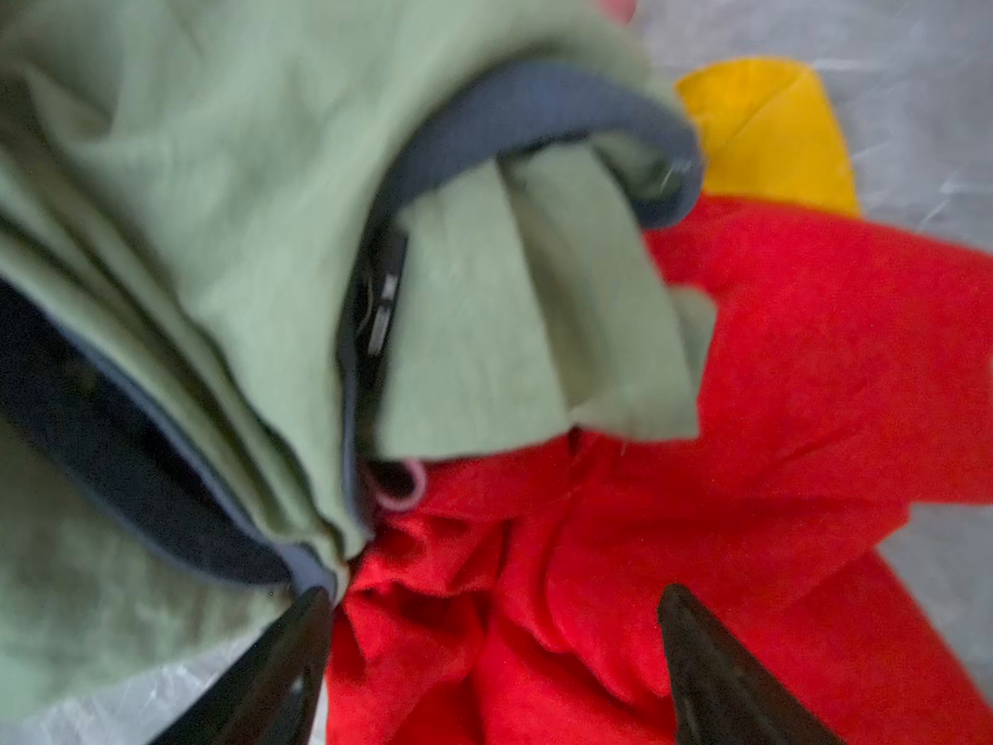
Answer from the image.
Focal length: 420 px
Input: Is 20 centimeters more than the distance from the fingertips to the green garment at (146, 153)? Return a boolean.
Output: True
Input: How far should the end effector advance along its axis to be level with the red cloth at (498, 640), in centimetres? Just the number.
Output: 4.0
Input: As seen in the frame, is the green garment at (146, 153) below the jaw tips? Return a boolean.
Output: False
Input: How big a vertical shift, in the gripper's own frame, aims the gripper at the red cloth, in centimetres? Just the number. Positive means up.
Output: -7.5
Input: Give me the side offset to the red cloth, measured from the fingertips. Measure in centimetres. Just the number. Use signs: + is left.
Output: -0.4
